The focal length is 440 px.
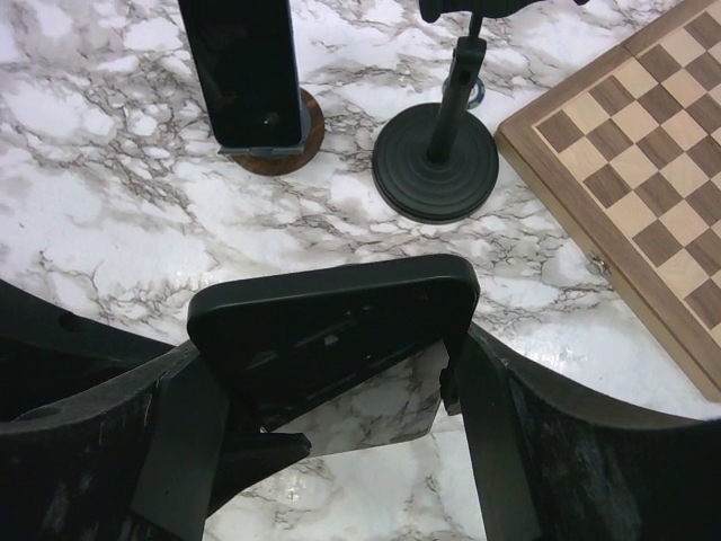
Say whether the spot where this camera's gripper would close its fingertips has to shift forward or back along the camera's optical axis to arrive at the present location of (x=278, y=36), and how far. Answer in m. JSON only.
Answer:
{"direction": "forward", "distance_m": 0.145}

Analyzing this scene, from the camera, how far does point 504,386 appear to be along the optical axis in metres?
0.09

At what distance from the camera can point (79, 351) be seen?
0.13m

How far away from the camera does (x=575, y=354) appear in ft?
1.20

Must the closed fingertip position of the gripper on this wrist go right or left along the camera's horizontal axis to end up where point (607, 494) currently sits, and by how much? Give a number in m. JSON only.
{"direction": "right", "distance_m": 0.038}

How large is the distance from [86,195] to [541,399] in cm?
43.5

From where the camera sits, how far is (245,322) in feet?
0.35

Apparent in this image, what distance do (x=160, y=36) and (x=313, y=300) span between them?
0.45 meters

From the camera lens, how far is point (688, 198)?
0.37 meters

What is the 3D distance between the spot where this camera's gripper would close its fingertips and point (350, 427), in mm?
44

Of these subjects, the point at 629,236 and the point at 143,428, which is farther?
the point at 629,236

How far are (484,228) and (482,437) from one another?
0.30 m

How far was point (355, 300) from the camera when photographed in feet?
0.34

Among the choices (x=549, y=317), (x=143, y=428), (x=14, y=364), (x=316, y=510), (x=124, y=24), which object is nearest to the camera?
(x=143, y=428)

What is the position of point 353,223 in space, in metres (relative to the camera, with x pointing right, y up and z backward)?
(-0.009, 0.043, -0.390)

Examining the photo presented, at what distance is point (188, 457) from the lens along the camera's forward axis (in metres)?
0.11

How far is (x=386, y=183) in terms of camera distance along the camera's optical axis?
38.5cm

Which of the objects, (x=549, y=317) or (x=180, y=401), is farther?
(x=549, y=317)

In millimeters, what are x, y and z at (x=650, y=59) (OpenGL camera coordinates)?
(259, 193, -394)

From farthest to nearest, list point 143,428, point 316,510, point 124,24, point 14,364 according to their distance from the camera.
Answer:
point 124,24, point 316,510, point 14,364, point 143,428

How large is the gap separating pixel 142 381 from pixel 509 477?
8.0cm

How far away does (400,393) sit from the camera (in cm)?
15.5

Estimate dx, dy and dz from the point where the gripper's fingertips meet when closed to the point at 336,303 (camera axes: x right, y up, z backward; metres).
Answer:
(0.000, 0.012, 0.044)

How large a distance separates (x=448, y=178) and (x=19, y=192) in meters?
0.39

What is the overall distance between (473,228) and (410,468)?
0.21 m

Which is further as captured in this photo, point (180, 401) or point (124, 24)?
point (124, 24)

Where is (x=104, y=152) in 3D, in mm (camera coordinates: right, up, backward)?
(-240, 111, -406)
